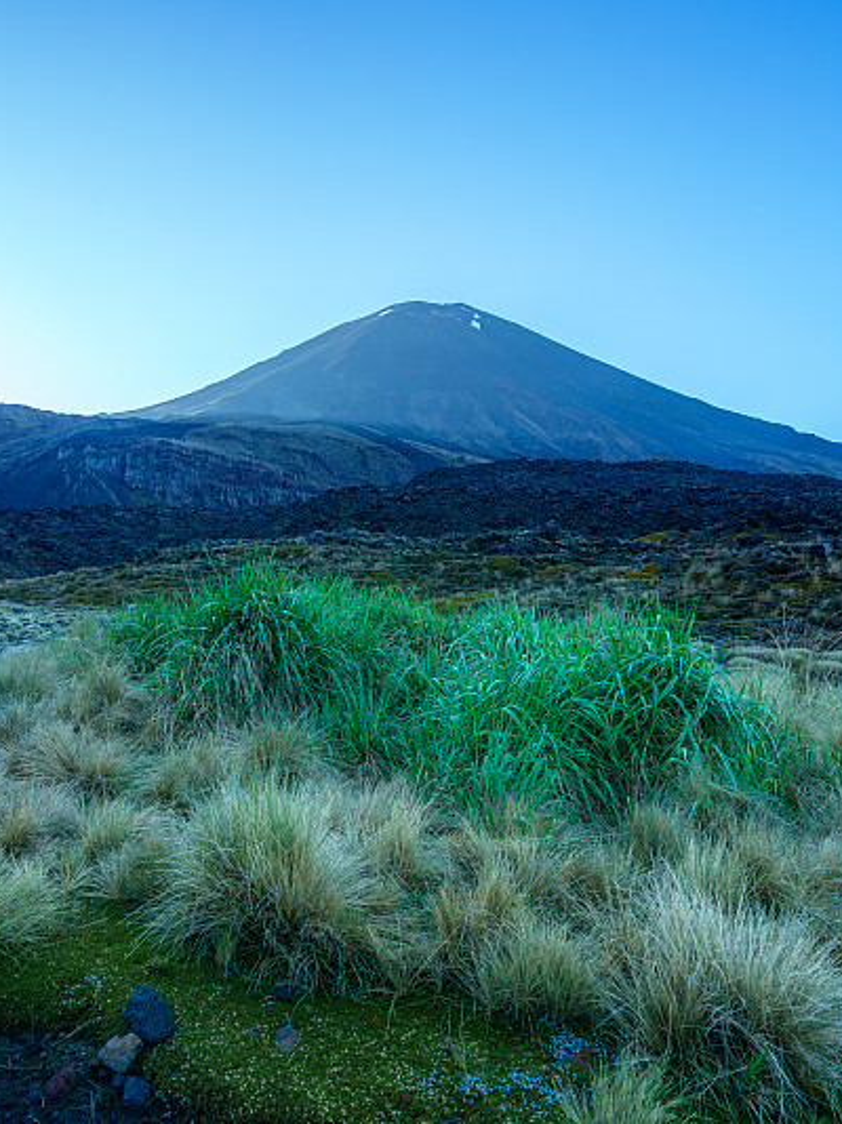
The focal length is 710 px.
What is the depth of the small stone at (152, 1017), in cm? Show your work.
Edge pixels: (145, 982), (145, 1044)
True size ≈ 17.2 cm
Size in the image = 1044 - 982 = 62 px
Distance = focal length × true size / size in the image = 710 × 17.2 / 62 = 197.0 cm
